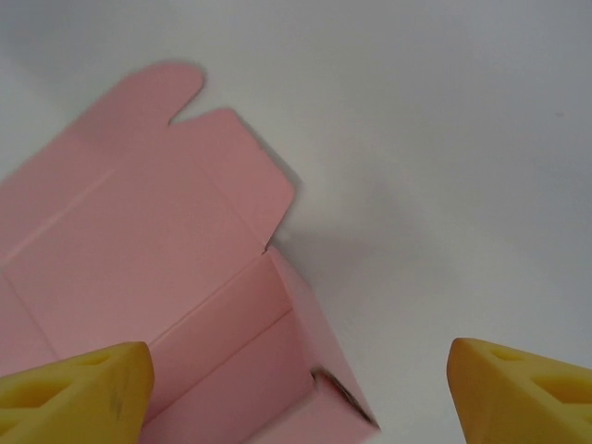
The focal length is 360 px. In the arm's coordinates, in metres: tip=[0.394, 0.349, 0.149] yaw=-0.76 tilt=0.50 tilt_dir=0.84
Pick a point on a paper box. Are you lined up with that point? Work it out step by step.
Paper box: pixel (139, 224)
Where the gripper would land: (304, 290)
Error right in the picture ≈ -0.102 m
Error up in the picture ≈ 0.039 m
Picture right, in the arm's axes = (cos(yaw), sin(yaw)) = (cos(-0.76), sin(-0.76)) = (0.725, -0.689)
Picture up, in the arm's axes = (-sin(yaw), cos(yaw)) = (0.689, 0.725)
Move = error right × picture right + error up × picture up = -0.102 × (0.725, -0.689) + 0.039 × (0.689, 0.725) = (-0.047, 0.099) m
Target = tip + move = (0.394, 0.349) + (-0.047, 0.099) = (0.347, 0.448) m
Distance to move = √((-0.047)² + 0.099²) = 0.110 m
Lined up (within 0.02 m)? 0.110 ≥ 0.02, so no
